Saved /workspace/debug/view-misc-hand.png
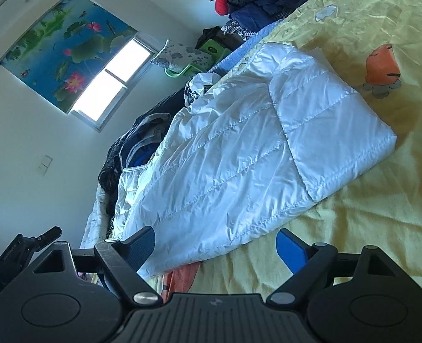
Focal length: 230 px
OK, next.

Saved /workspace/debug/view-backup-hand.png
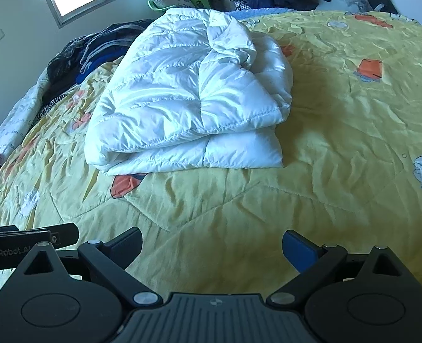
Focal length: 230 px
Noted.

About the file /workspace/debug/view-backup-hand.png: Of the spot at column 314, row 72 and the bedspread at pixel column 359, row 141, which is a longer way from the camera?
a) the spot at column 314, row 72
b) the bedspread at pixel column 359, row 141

a) the spot at column 314, row 72

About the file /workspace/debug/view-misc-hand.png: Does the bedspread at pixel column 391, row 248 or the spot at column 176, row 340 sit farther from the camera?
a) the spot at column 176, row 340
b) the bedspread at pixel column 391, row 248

b) the bedspread at pixel column 391, row 248

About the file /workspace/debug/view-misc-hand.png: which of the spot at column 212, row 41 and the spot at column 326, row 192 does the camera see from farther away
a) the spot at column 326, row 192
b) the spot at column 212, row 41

b) the spot at column 212, row 41

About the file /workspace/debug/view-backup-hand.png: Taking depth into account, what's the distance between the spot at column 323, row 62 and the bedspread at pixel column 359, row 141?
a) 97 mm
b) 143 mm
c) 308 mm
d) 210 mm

d) 210 mm

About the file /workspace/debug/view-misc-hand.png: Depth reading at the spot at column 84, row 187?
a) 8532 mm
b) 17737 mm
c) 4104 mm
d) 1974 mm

d) 1974 mm

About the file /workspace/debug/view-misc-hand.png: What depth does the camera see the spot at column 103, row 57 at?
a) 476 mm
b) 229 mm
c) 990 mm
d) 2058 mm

d) 2058 mm

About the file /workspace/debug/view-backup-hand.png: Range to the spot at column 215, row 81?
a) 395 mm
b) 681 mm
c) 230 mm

c) 230 mm

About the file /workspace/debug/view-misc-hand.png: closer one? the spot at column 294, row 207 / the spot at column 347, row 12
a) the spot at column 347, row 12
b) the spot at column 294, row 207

b) the spot at column 294, row 207

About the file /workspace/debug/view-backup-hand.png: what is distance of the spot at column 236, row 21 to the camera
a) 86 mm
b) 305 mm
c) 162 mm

b) 305 mm

